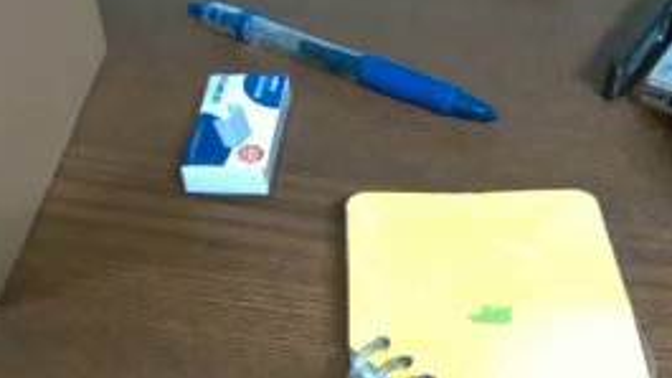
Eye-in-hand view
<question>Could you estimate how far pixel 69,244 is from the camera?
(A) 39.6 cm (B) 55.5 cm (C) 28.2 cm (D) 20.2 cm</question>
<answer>(C)</answer>
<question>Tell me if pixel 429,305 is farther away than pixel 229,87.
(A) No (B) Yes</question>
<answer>(A)</answer>
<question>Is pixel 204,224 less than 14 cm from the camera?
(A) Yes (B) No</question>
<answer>(B)</answer>
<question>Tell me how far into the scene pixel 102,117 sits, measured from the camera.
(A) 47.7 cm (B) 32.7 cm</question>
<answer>(B)</answer>
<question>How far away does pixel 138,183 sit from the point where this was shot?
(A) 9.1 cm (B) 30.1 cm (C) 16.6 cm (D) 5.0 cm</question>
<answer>(B)</answer>
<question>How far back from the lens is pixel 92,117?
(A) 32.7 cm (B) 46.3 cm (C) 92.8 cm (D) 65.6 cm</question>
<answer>(A)</answer>
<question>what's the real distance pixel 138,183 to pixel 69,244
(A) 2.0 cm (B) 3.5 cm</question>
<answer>(B)</answer>
